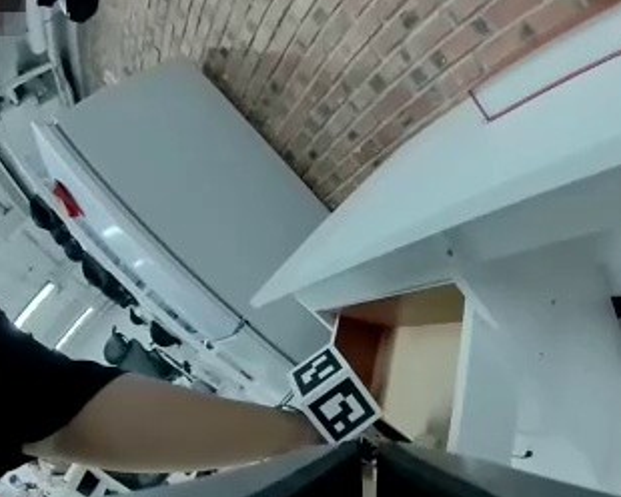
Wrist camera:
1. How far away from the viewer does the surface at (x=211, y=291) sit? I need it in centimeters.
Around 88.8 cm.
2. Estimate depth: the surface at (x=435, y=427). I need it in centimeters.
Its depth is about 36.1 cm.
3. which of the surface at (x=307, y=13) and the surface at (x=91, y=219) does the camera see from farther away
The surface at (x=91, y=219) sits farther back.
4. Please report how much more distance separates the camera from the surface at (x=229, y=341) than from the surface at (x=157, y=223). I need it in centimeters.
Depth difference is 19.1 cm.
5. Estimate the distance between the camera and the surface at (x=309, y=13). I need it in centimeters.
That's 78.3 cm.
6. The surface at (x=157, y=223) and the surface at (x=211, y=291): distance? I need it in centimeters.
They're about 25.6 cm apart.
